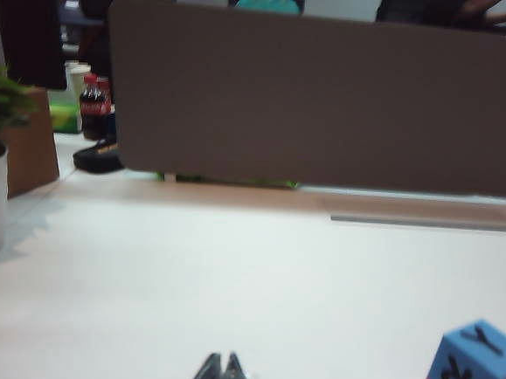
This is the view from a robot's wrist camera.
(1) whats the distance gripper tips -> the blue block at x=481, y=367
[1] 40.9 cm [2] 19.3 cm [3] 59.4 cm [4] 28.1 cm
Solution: [4] 28.1 cm
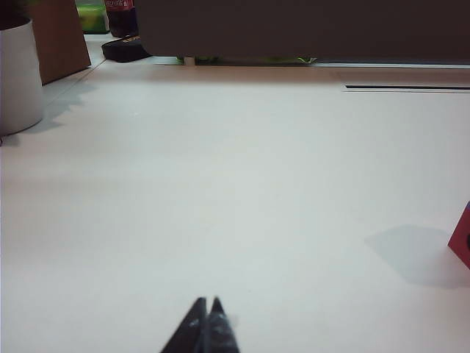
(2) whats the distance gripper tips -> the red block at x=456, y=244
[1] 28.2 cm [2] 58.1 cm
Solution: [1] 28.2 cm
